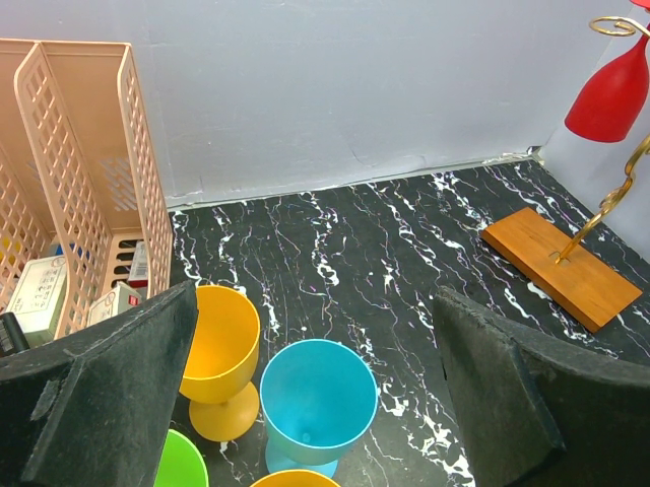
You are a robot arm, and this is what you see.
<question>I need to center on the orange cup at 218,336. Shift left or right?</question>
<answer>The orange cup at 218,336 is positioned to the gripper's left.</answer>
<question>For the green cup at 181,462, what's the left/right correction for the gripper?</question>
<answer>The left/right gap between the gripper fingers and the green cup at 181,462 measures 8.9 centimeters left.</answer>
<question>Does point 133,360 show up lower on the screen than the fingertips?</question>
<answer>Yes.</answer>
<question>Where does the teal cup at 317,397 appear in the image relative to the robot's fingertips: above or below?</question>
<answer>The teal cup at 317,397 appears below the robot's fingertips in the image.</answer>
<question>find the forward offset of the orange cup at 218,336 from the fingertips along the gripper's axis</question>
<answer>Counting only the direction the gripper points, the orange cup at 218,336 is ahead of the jaw tips by 9.4 centimeters.</answer>
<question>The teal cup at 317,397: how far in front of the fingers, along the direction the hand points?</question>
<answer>The fingertips would draw even with the teal cup at 317,397 after a forward move of 4.4 centimeters.</answer>
